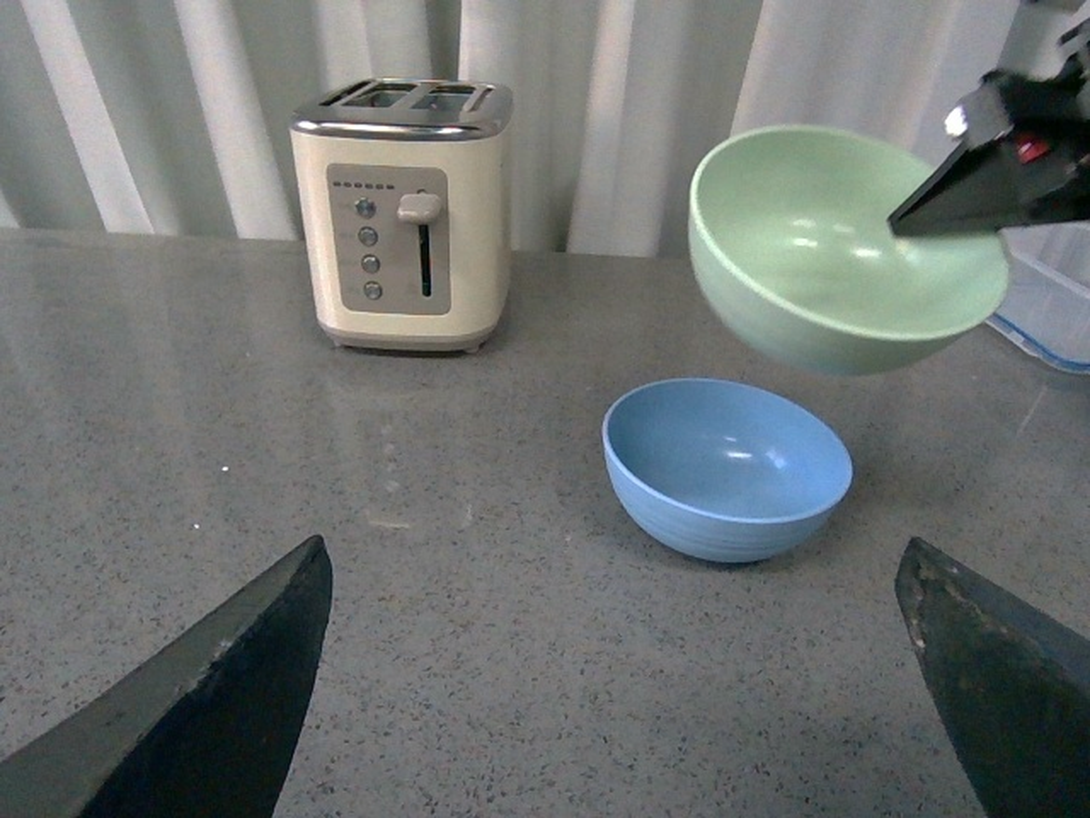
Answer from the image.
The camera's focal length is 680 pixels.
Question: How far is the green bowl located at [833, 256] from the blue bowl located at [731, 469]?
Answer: ~135 millimetres

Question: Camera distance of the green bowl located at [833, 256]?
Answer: ~375 millimetres

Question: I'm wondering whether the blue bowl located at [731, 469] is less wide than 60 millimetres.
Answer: no

